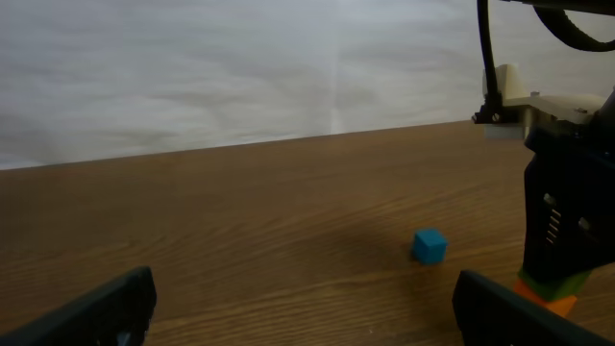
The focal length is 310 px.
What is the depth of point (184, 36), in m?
0.53
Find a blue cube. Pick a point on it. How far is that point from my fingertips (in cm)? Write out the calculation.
Where the fingertips would meet: pixel (301, 289), depth ≈ 9.6 cm
Blue cube: pixel (430, 245), depth ≈ 34.1 cm
Forward = object depth - fingertip depth = 34.1 - 9.6 = 24.5 cm
Right of the fingertips ≈ 14.2 cm
Down from the fingertips ≈ 4.3 cm
Distance = sqrt(forward^2 + right^2 + down^2) = sqrt(24.5^2 + 14.2^2 + 4.3^2) = 28.6 cm
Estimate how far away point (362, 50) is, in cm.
61.8
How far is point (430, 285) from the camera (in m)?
0.32
